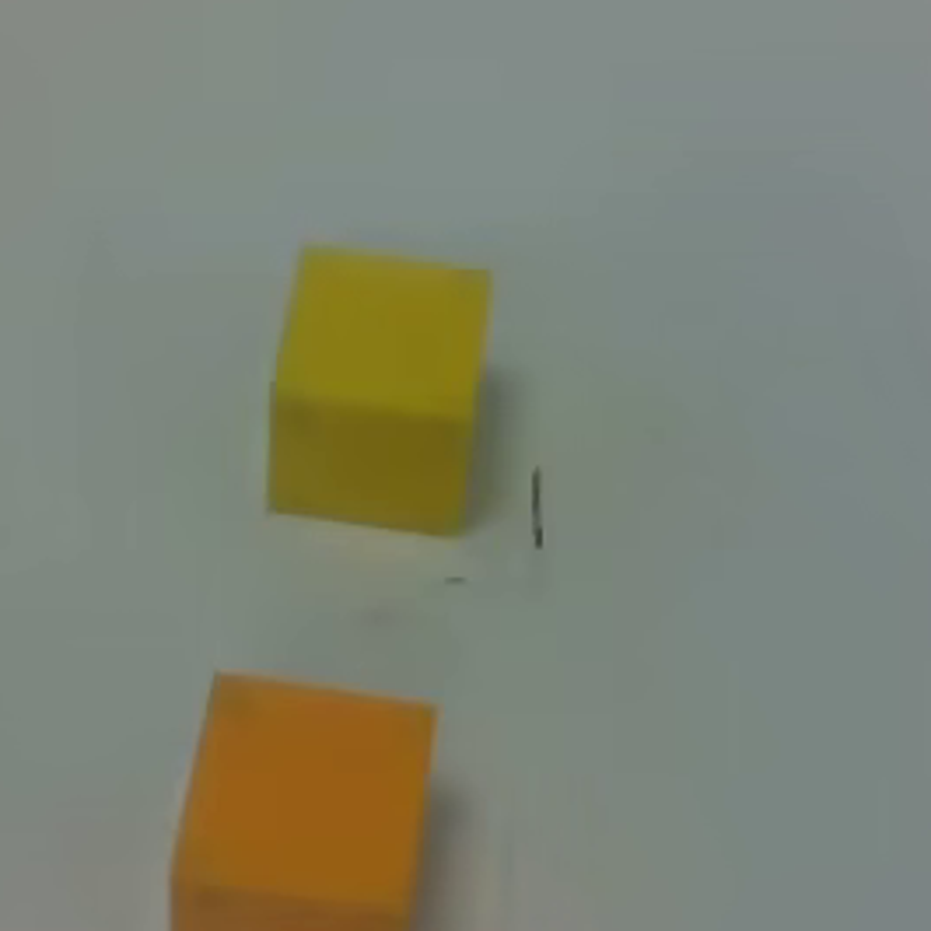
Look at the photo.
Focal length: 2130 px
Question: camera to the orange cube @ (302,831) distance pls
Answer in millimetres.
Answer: 363

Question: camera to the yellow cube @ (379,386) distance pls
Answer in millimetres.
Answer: 423

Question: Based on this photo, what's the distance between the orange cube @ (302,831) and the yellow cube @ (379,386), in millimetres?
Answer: 100

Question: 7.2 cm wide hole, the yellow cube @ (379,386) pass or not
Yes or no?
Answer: yes

